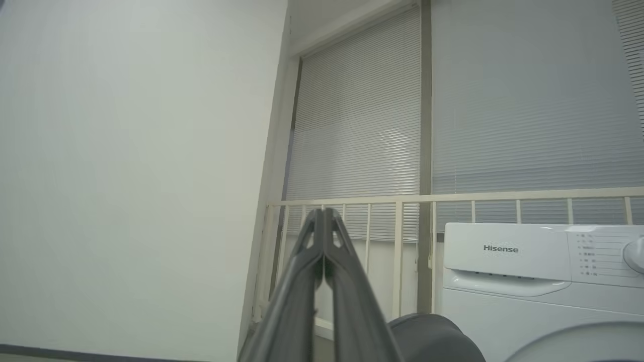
Please tell me the depth of point <407, 308> as seen from the camera.
[A] 89 cm [B] 185 cm
[A] 89 cm
